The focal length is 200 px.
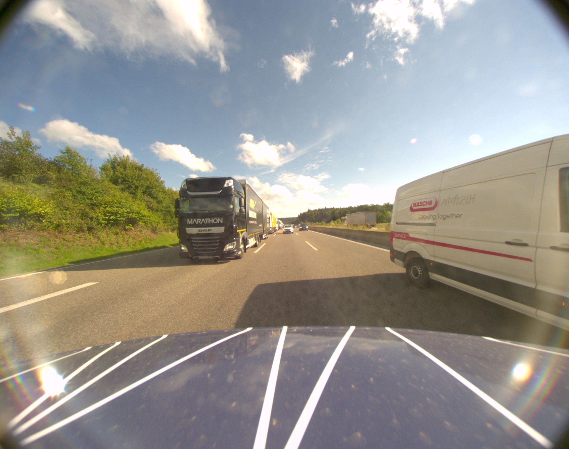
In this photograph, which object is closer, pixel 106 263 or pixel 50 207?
pixel 106 263

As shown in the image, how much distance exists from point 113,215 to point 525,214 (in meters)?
23.5

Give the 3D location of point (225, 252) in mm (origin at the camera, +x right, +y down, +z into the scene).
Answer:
(-2454, 1069, 8165)

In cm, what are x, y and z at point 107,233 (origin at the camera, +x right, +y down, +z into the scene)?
(-1578, 58, 1772)

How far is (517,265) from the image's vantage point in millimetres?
2542

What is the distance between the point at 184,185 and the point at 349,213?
176 ft

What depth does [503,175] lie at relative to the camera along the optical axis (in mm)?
3100

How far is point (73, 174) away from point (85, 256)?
11.7m

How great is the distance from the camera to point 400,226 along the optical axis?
16.8ft

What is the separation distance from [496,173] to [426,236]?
4.85 feet

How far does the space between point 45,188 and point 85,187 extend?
2.55m

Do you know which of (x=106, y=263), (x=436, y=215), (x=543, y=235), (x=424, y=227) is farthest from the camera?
(x=106, y=263)

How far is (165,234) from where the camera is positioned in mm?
24705

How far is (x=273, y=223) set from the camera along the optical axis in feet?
123

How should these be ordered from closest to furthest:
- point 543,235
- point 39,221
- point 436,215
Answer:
1. point 543,235
2. point 436,215
3. point 39,221

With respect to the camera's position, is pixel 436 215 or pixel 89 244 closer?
pixel 436 215

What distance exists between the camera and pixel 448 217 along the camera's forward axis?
366 centimetres

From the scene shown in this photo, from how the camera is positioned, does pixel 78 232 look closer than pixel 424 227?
No

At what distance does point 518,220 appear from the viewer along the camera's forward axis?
2.62 m

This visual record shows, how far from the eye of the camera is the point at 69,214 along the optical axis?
1471 cm

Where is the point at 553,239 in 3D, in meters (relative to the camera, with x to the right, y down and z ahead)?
(2.98, 0.14, 2.23)

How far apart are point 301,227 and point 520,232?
44140 millimetres

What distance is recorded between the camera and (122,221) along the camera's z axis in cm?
1913
